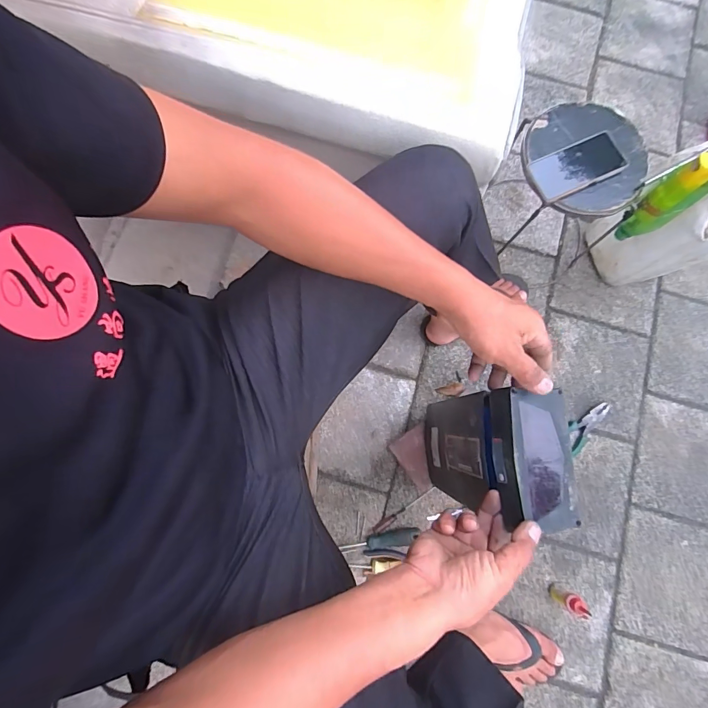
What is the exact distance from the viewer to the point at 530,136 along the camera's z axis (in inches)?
26.68

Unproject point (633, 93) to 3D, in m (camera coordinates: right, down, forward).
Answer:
(0.729, -0.677, 1.014)

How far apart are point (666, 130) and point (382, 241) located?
1.09 meters

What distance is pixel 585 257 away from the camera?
0.93 meters

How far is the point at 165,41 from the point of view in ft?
1.87

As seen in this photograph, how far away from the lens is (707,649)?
2.429ft

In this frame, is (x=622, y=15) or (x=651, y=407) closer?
(x=651, y=407)

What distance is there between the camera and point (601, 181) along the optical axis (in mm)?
658

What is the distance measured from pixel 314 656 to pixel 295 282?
13.49 inches

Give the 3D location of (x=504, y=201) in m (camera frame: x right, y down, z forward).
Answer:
(0.365, -0.368, 0.949)

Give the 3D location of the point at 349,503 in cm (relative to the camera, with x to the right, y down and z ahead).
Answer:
(-0.8, 31.3, 82.3)

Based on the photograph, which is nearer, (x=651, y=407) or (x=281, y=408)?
(x=281, y=408)

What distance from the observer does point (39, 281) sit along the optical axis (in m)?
0.18

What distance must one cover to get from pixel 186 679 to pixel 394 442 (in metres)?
0.54

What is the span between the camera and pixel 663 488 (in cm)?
81.4

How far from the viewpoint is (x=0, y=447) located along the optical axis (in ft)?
0.55

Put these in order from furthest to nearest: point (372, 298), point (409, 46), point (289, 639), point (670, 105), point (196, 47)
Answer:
1. point (670, 105)
2. point (409, 46)
3. point (196, 47)
4. point (372, 298)
5. point (289, 639)

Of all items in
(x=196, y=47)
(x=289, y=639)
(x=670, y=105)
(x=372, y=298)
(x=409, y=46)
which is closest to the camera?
(x=289, y=639)

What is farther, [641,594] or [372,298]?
[641,594]

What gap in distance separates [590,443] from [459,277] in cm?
65.9

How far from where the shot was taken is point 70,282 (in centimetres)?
19.8

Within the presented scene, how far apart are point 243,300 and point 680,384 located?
0.95m

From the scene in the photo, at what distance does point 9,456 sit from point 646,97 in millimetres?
1421
